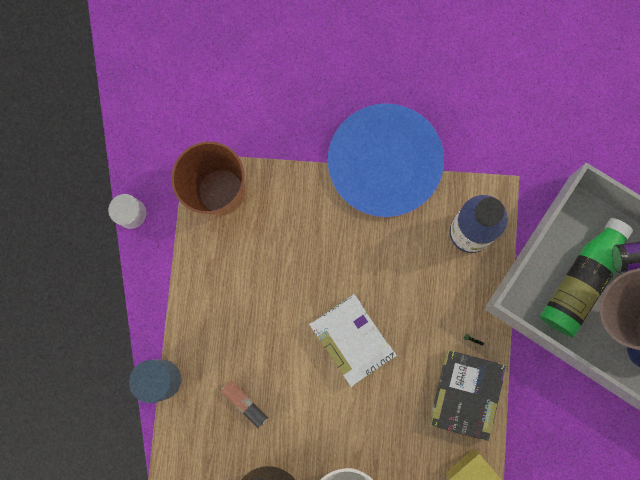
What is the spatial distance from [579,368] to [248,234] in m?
0.436

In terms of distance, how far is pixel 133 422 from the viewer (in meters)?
1.769

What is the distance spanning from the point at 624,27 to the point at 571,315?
0.387m

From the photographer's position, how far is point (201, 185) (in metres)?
0.988

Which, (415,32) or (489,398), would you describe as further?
(415,32)

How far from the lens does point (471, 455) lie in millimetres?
904

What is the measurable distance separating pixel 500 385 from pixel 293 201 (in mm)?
341

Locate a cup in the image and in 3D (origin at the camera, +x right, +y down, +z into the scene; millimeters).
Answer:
[209,179], at (-143, -78, 988)

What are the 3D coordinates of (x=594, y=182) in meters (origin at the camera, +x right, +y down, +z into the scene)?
(0.329, -0.069, 0.917)

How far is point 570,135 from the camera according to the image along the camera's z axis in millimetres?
972

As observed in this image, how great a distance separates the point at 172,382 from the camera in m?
0.914

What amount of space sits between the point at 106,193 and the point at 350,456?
1133 millimetres

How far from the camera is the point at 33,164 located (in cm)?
186.9

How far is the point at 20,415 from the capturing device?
5.862ft

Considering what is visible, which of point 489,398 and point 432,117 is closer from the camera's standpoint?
point 489,398

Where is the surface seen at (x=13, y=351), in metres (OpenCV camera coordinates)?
(-0.724, 0.263, 1.809)

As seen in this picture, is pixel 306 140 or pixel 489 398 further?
pixel 306 140

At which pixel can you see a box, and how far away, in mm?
(352, 340), 924 mm

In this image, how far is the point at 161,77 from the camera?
101.6 cm
